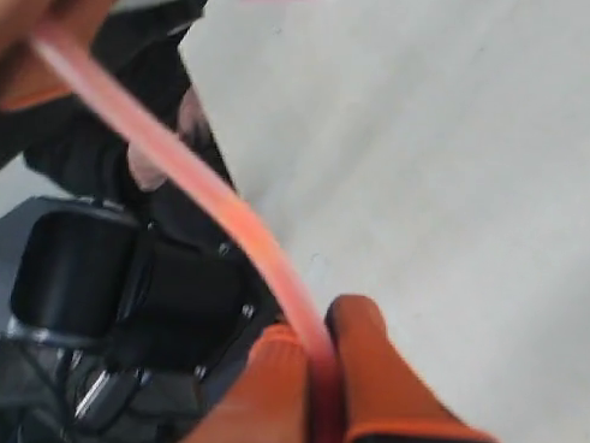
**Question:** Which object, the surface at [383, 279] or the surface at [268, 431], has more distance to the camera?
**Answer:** surface at [383, 279]

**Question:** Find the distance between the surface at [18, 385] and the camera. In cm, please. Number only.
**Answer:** 325.7

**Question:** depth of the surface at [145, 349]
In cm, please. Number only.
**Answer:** 47.8

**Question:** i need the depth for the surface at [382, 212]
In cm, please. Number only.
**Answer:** 43.9

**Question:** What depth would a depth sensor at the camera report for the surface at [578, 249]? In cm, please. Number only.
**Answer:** 31.7

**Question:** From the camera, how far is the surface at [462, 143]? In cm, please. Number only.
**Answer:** 40.0

